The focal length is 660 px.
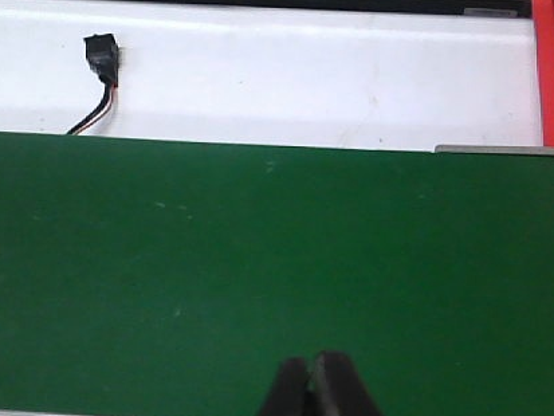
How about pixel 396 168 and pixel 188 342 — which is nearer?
pixel 188 342

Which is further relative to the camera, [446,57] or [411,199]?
[446,57]

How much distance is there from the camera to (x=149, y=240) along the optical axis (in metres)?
0.33

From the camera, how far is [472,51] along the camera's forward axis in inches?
18.31

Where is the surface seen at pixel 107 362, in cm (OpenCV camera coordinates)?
(-7.5, 6.9, 29.8)

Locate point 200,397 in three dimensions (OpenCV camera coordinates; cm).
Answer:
(-3.3, 8.2, 28.7)

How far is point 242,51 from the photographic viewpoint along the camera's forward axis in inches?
18.91

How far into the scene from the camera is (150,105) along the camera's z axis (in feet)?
1.51

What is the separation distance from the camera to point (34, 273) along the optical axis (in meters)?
0.32

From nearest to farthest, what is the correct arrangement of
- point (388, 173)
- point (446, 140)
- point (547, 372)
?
point (547, 372) → point (388, 173) → point (446, 140)

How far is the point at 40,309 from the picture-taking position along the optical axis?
314 mm

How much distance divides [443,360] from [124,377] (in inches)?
5.55

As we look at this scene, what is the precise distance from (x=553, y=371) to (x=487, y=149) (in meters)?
0.12

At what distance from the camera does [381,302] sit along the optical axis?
11.91 inches

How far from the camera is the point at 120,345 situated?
0.30 m

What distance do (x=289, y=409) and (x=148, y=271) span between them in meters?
0.24

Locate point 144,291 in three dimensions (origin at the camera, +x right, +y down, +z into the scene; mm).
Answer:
(-63, 40, 315)

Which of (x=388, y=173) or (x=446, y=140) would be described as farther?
(x=446, y=140)

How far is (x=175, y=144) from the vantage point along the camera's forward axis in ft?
1.17

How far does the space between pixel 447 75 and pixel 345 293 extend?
21.6cm

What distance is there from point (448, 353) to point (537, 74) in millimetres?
212

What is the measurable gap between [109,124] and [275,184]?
167 millimetres

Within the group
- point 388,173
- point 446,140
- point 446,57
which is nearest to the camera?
point 388,173
